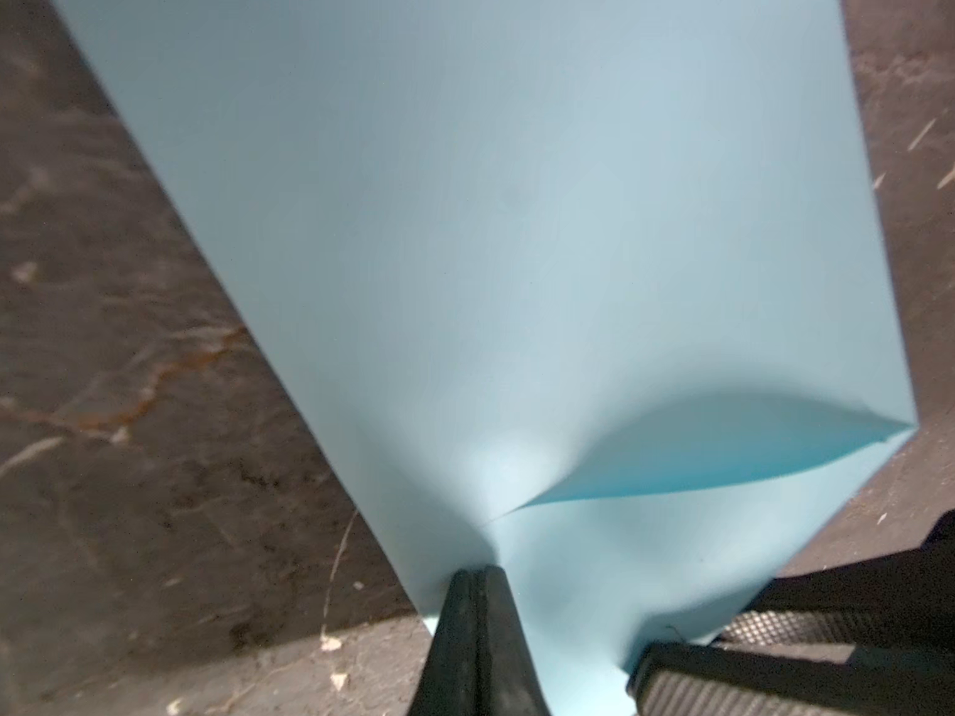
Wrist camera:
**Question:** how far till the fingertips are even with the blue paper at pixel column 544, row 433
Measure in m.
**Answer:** Approx. 0.005 m

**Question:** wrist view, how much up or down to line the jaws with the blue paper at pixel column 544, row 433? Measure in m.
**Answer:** 0.039 m up

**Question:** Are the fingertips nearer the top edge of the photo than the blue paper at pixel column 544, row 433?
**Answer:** No

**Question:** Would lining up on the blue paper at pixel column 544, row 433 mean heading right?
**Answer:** Yes

